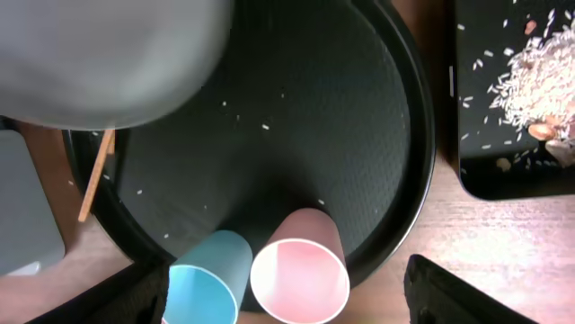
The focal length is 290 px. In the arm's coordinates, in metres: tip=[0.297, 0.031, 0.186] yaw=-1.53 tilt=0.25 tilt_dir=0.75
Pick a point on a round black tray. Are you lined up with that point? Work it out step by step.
Round black tray: at (300, 133)
Spot straight below the gripper: (318, 150)
Error right in the image ≈ -0.017 m
Error up in the image ≈ 0.016 m
Image right, in the arm's axes = (cos(yaw), sin(yaw)) = (cos(-1.53), sin(-1.53)) = (0.041, -0.999)
Image up, in the arm's axes = (-sin(yaw), cos(yaw)) = (0.999, 0.041)
Move = error right × image right + error up × image up = -0.017 × (0.041, -0.999) + 0.016 × (0.999, 0.041) = (0.015, 0.018) m
New position = tip + move = (0.297, 0.031) + (0.015, 0.018) = (0.312, 0.049) m
Length of the move = √(0.015² + 0.018²) = 0.023 m
Lined up (within 0.02 m)? 0.023 ≥ 0.02, so no
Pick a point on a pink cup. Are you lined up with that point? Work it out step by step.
Pink cup: at (300, 278)
Spot straight below the gripper: (318, 150)
Error right in the image ≈ -0.008 m
Error up in the image ≈ -0.091 m
Image right, in the arm's axes = (cos(yaw), sin(yaw)) = (cos(-1.53), sin(-1.53)) = (0.041, -0.999)
Image up, in the arm's axes = (-sin(yaw), cos(yaw)) = (0.999, 0.041)
Move = error right × image right + error up × image up = -0.008 × (0.041, -0.999) + (-0.091) × (0.999, 0.041) = (-0.091, 0.004) m
New position = tip + move = (0.297, 0.031) + (-0.091, 0.004) = (0.206, 0.035) m
Length of the move = √((-0.091)² + 0.004²) = 0.091 m
Lined up (within 0.02 m)? 0.091 ≥ 0.02, so no
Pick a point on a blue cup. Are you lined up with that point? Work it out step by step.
Blue cup: at (210, 271)
Spot straight below the gripper: (318, 150)
Error right in the image ≈ -0.079 m
Error up in the image ≈ -0.086 m
Image right, in the arm's axes = (cos(yaw), sin(yaw)) = (cos(-1.53), sin(-1.53)) = (0.041, -0.999)
Image up, in the arm's axes = (-sin(yaw), cos(yaw)) = (0.999, 0.041)
Move = error right × image right + error up × image up = -0.079 × (0.041, -0.999) + (-0.086) × (0.999, 0.041) = (-0.089, 0.075) m
New position = tip + move = (0.297, 0.031) + (-0.089, 0.075) = (0.208, 0.106) m
Length of the move = √((-0.089)² + 0.075²) = 0.116 m
Lined up (within 0.02 m)? 0.116 ≥ 0.02, so no
